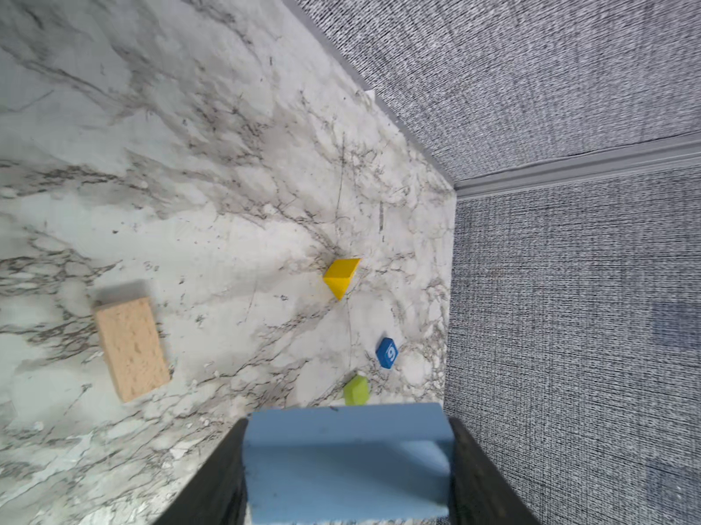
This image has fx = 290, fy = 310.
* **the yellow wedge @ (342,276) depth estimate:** 32 cm
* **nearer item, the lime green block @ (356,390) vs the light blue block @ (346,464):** the light blue block
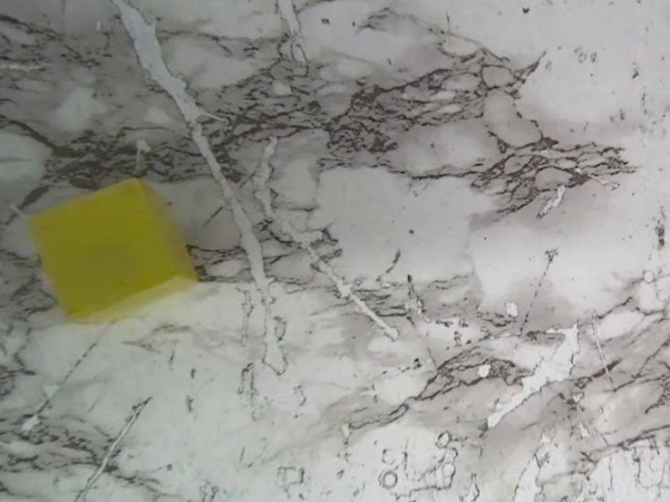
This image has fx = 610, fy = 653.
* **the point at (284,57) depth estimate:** 23 cm
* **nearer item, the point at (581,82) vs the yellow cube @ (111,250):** the yellow cube @ (111,250)
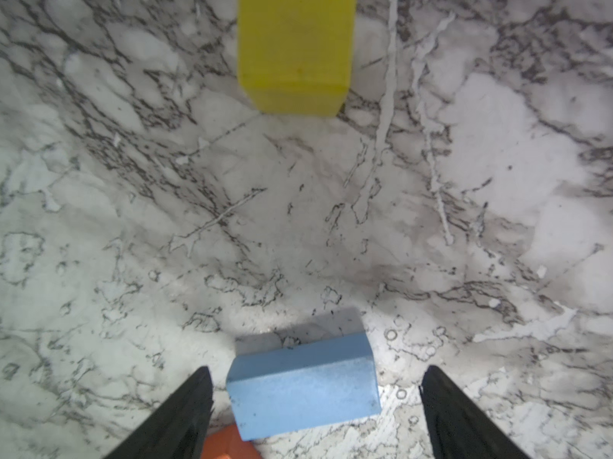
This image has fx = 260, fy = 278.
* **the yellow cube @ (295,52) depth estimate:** 7 cm
